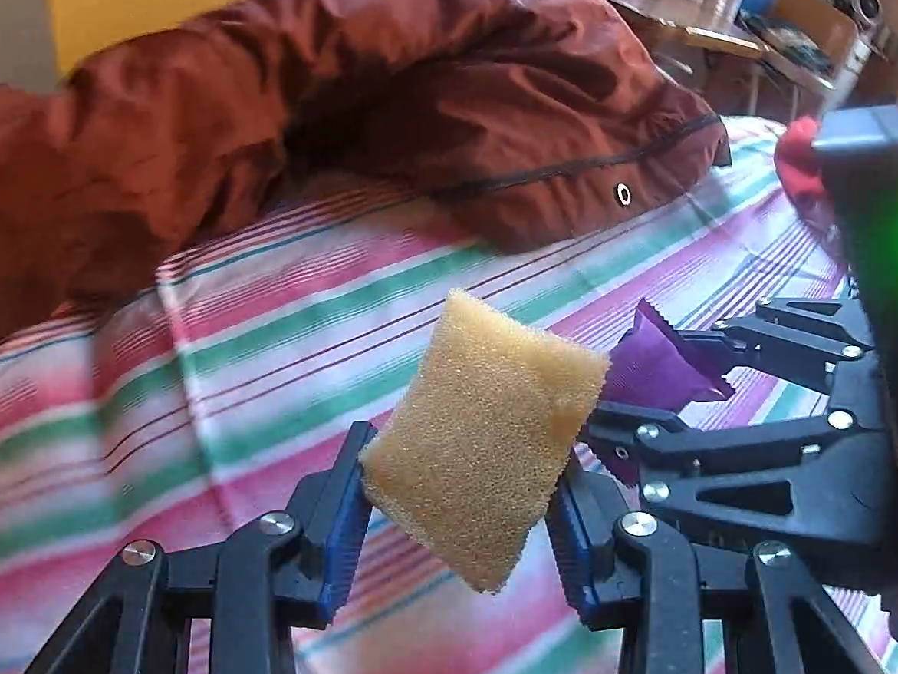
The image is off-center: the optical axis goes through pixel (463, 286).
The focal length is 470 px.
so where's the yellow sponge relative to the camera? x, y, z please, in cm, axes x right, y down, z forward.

(0.2, 3.3, 9.6)

